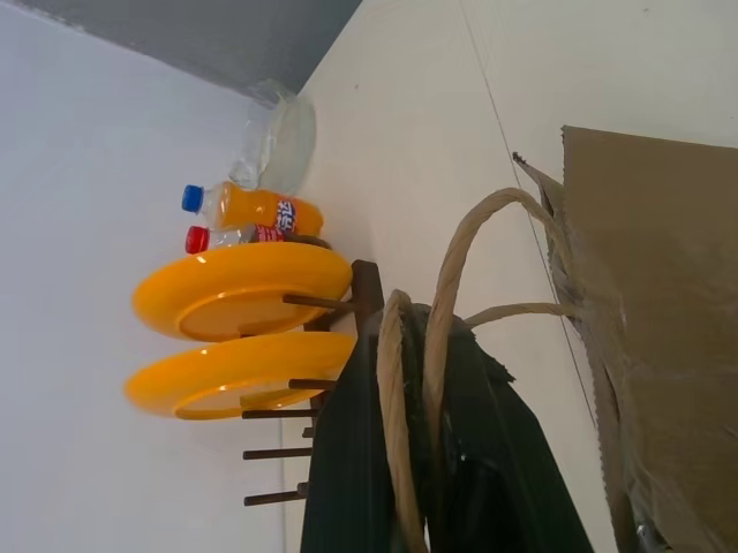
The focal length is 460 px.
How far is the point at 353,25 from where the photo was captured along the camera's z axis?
1.828 ft

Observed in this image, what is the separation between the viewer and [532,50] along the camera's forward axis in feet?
1.06

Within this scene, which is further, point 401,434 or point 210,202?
point 210,202

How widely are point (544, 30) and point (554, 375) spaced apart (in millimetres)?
238

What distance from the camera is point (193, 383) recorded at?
29.8 cm

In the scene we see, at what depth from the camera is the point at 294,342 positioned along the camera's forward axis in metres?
0.31

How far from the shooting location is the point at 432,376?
0.07m

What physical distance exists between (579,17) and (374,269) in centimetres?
25.0

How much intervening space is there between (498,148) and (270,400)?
281 millimetres

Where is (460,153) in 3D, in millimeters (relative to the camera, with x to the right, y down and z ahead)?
(74, -100, 366)

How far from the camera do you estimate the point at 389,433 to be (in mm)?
60

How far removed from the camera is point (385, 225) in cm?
43.4

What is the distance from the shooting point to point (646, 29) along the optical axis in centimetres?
25.6

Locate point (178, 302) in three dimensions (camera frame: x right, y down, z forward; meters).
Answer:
(-0.143, 0.018, 0.339)

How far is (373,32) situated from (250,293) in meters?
0.35

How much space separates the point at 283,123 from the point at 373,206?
21.1 cm

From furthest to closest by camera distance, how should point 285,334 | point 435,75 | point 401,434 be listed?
point 435,75 > point 285,334 > point 401,434

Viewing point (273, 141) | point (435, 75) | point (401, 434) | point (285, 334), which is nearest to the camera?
point (401, 434)

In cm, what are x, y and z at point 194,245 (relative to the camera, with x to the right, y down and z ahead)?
(-16.4, -3.0, 42.5)

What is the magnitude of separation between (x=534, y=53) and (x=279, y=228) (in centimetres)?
29.6

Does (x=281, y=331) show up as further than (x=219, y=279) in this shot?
Yes

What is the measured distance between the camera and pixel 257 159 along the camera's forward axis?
2.201 feet

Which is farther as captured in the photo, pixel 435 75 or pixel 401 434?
pixel 435 75
